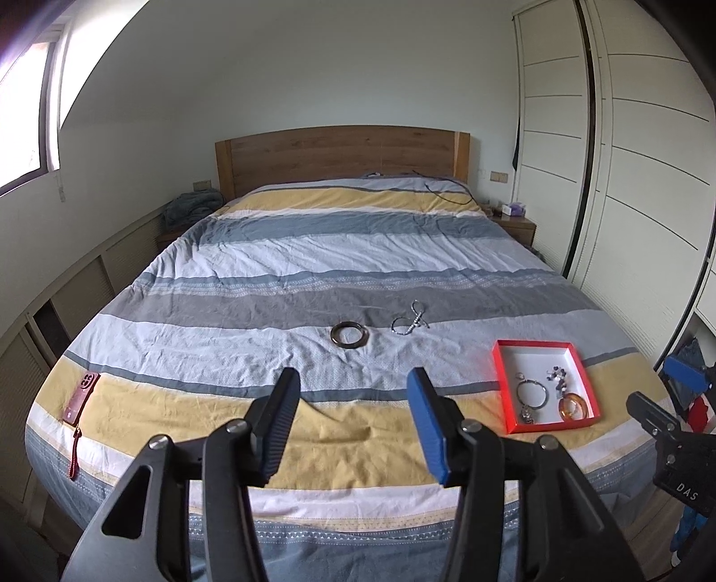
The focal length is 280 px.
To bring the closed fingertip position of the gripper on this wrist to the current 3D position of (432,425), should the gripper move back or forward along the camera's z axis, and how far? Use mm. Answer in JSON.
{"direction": "back", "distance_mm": 49}

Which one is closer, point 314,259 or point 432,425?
point 432,425

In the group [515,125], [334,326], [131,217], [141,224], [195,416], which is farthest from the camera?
[515,125]

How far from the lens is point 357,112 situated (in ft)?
5.145

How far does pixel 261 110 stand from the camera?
150.7 centimetres

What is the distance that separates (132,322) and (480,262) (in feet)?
3.696

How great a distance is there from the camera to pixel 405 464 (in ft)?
1.116

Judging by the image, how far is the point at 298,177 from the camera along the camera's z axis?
1750 mm

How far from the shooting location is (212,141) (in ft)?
5.193

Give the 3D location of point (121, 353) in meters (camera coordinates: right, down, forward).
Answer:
(-0.568, 0.127, 0.484)

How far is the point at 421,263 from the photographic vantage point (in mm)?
863

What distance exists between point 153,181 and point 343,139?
4.569 ft

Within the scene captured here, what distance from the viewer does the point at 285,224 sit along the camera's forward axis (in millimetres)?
1229

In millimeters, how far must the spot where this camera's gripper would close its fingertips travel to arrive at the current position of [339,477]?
286

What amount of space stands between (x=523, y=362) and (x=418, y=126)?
177.9cm

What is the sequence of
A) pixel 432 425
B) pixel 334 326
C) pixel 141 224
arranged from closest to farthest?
pixel 432 425 → pixel 334 326 → pixel 141 224

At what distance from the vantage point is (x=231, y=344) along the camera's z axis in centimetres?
55.0

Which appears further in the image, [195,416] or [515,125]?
[515,125]

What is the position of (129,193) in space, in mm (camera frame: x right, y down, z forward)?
(-1438, -694, 1212)

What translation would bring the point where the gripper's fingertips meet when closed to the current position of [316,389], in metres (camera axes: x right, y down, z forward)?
(-0.066, 0.119, 0.333)

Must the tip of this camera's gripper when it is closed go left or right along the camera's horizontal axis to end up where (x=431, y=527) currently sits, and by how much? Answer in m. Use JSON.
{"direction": "right", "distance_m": 0.098}

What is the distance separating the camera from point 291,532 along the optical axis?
0.241 m

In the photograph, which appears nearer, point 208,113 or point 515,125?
point 208,113

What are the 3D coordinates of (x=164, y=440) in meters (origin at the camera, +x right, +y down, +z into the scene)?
(-0.059, 0.043, 0.063)

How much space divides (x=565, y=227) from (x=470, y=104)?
111.5 cm

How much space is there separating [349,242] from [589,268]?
4.651 ft

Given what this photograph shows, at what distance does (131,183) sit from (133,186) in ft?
0.083
